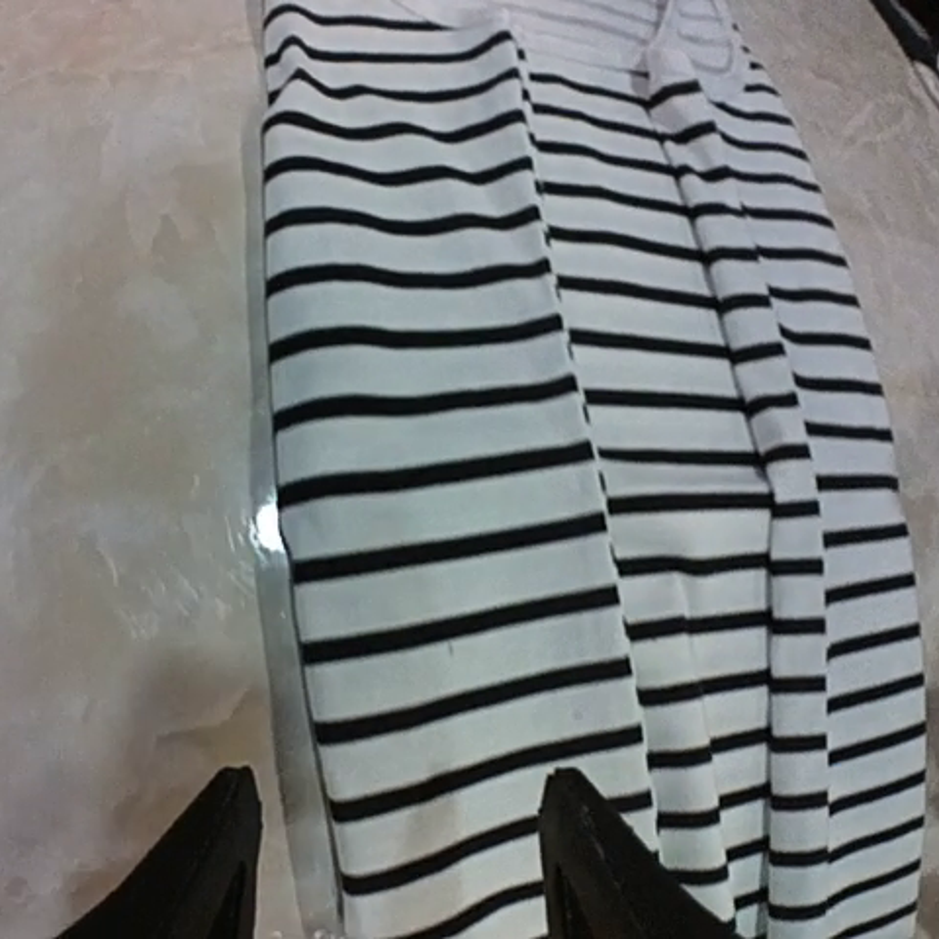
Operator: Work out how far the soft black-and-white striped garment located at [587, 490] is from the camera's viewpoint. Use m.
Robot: ~0.162 meters.
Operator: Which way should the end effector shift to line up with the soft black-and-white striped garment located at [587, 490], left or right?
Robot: Right.
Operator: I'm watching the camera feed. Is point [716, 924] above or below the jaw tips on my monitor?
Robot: Below.
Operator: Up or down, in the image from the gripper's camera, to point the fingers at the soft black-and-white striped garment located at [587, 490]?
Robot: Up.
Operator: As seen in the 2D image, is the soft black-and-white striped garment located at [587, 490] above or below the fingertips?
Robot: Above.
